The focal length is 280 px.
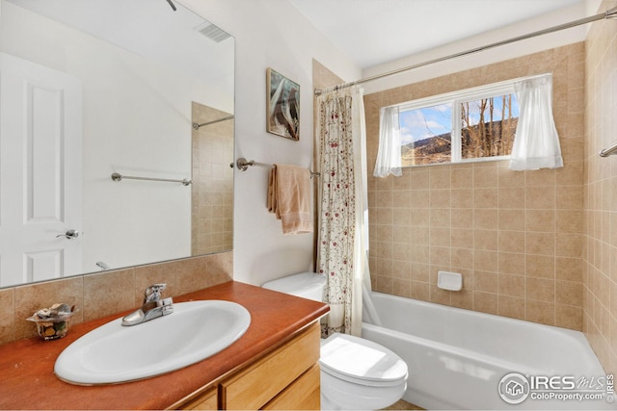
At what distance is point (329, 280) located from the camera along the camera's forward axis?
79.7 inches

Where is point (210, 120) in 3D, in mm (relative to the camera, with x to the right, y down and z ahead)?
(-473, -410, 1351)

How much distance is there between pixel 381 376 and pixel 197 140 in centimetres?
142

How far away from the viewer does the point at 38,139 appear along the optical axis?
83cm

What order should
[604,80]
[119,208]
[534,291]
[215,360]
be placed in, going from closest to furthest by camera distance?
1. [215,360]
2. [119,208]
3. [604,80]
4. [534,291]

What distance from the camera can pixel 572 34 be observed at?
1901mm

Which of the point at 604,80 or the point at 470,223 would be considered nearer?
the point at 604,80

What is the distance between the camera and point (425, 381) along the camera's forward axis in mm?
1696

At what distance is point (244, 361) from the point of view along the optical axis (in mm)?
722

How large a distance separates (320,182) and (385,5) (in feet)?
4.16

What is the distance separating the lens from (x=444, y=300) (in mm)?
2367

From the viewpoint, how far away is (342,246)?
2.01m

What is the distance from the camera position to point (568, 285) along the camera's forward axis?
193 cm

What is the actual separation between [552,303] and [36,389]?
8.89 feet

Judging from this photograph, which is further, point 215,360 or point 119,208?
point 119,208

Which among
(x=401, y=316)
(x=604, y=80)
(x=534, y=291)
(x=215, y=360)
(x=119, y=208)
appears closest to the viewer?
(x=215, y=360)

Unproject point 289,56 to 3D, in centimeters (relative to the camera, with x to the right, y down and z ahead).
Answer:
(-13, -101, 189)

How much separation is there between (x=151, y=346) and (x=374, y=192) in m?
2.24

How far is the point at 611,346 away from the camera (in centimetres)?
136

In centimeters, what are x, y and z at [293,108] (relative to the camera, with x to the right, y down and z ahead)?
(-10, -66, 190)

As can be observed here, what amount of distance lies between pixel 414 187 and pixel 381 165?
0.35 meters

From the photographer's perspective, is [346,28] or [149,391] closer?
[149,391]

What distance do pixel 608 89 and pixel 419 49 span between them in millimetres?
1393
